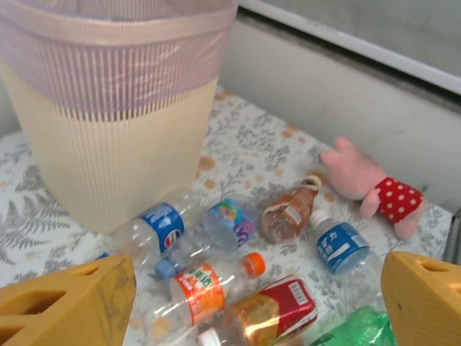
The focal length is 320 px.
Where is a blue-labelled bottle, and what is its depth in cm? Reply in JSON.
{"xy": [346, 253], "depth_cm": 43.4}
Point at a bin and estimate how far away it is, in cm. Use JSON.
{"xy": [109, 63], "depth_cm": 28.0}
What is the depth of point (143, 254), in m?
0.413
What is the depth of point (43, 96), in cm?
30.7
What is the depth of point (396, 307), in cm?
8.6
